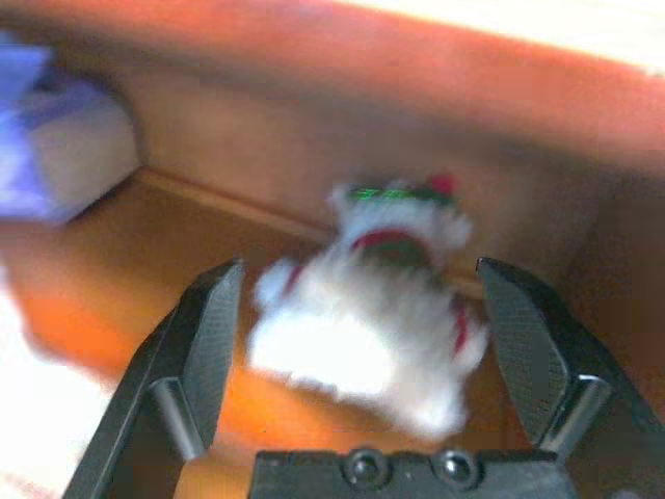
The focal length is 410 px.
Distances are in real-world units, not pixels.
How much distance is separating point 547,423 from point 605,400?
0.011m

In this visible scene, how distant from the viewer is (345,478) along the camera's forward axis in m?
0.061

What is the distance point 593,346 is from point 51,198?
10.70 inches

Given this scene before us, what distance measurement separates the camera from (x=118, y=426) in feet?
0.208

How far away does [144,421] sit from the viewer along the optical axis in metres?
0.066

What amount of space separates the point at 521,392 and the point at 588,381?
0.020m

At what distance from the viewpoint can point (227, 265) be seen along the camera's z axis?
10.9cm

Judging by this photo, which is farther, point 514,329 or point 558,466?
point 514,329

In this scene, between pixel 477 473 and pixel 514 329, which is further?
pixel 514 329

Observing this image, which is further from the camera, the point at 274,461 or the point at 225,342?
the point at 225,342

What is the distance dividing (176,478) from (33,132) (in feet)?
0.726

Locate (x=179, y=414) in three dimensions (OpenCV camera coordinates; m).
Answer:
(-0.027, 0.030, 0.073)

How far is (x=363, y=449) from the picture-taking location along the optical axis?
65 mm

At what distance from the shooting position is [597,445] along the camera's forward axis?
70 mm

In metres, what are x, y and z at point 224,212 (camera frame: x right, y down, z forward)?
(-0.071, -0.025, 0.287)

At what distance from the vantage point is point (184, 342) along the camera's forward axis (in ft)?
0.251

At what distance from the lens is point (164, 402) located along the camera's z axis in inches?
2.79

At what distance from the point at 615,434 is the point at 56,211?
28.3cm

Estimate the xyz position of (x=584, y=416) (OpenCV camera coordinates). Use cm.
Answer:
(4.6, 3.0, 7.2)

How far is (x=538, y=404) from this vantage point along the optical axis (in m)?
0.080

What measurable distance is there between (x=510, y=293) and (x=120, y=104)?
0.281 m
